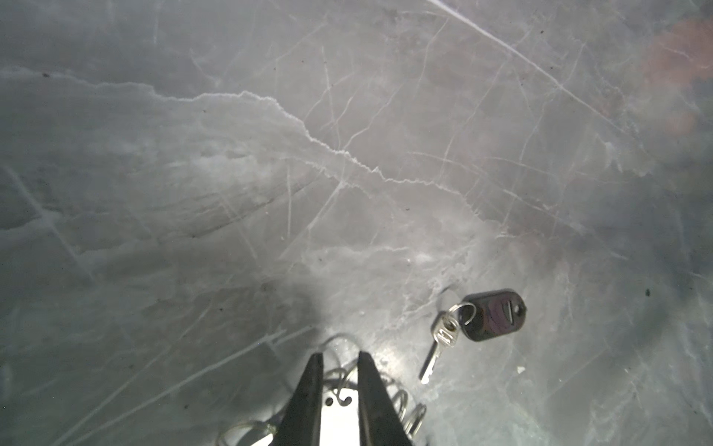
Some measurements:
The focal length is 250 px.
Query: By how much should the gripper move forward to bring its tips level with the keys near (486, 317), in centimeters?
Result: 4.4 cm
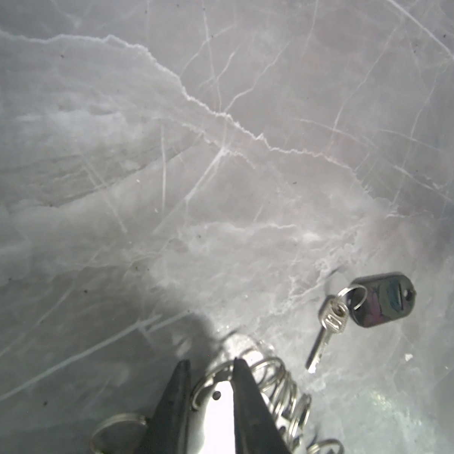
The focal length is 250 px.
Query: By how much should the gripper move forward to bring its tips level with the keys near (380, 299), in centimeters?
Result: 4.4 cm
